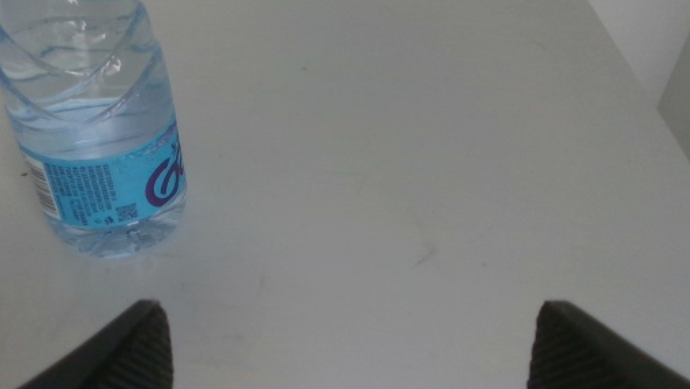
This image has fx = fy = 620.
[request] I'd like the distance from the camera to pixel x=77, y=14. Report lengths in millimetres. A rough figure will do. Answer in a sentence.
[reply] It's about 212 mm away.
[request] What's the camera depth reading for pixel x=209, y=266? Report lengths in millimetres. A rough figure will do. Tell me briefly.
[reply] Depth: 284 mm.
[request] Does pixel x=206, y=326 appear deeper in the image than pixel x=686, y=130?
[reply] no
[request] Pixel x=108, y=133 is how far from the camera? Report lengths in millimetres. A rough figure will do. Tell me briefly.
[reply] Around 235 mm.
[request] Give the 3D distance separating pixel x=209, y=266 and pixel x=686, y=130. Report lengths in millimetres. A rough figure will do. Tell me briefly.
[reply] About 559 mm.
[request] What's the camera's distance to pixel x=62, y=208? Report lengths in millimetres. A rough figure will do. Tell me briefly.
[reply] Maybe 254 mm.
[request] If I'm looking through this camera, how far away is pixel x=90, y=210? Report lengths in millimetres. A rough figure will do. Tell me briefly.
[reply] Close to 255 mm.
